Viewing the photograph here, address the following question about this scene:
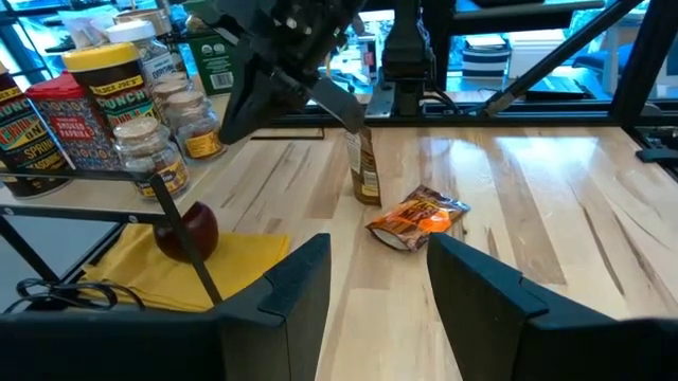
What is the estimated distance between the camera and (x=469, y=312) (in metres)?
0.077

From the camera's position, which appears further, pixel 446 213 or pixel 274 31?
pixel 446 213

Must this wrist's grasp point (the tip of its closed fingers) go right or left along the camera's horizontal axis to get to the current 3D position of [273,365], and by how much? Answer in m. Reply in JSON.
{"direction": "left", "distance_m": 0.021}

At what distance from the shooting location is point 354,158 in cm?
46.0

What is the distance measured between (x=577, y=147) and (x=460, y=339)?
1.955ft

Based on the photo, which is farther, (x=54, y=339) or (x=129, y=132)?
(x=129, y=132)

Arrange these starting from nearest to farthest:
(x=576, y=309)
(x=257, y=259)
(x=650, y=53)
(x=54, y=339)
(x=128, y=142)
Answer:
(x=54, y=339)
(x=576, y=309)
(x=128, y=142)
(x=257, y=259)
(x=650, y=53)

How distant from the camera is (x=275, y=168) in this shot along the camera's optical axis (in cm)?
58.9

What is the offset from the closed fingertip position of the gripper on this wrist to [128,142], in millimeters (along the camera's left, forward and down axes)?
(165, 138, -57)

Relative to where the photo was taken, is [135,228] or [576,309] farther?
[135,228]

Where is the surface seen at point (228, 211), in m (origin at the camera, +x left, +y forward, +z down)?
(0.167, 0.505, 0.025)

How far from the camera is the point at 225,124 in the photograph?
311mm

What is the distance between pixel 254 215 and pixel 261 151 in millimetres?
194

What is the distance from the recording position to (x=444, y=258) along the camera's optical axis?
9.0 cm

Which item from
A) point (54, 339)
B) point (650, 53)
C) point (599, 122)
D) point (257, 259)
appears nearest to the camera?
point (54, 339)

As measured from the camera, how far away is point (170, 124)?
0.309 m

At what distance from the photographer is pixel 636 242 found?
0.379m

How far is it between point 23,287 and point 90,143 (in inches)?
8.39

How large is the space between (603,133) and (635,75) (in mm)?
97

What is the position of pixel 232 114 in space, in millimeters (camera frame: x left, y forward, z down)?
(98, 307, -71)

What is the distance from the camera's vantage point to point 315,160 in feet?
1.968

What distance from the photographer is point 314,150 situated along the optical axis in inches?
24.79

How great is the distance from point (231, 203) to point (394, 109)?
363 mm

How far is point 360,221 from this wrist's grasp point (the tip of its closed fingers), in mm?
347

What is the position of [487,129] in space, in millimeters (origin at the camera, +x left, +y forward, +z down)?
(-268, 628, -119)

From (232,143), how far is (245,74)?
6.3 cm

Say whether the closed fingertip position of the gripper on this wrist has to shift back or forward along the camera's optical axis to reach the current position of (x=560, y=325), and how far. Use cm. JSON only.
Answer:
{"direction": "back", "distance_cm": 5.5}
